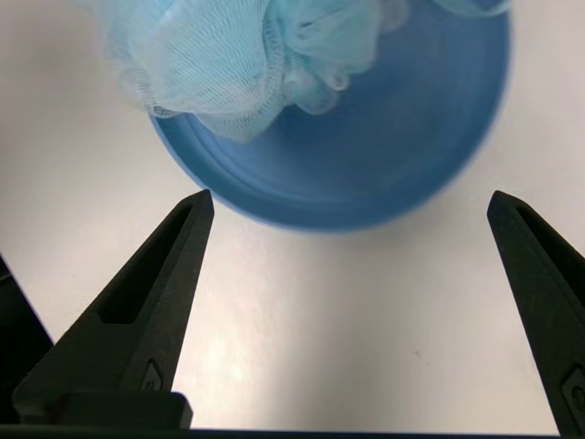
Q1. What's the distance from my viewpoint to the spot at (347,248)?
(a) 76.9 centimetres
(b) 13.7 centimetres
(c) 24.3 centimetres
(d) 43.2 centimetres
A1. c

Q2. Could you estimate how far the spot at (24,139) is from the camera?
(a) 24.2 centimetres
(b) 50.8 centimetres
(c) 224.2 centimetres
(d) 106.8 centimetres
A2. a

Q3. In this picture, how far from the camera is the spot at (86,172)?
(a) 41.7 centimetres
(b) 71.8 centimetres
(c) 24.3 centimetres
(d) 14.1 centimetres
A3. c

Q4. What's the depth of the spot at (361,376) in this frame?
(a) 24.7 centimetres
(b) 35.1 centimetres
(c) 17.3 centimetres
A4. a

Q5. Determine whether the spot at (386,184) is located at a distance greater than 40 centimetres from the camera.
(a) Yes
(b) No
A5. b

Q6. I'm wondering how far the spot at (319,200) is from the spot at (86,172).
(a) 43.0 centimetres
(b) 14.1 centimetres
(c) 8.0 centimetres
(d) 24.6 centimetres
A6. b

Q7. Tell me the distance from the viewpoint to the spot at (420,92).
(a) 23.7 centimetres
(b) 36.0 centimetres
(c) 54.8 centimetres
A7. a

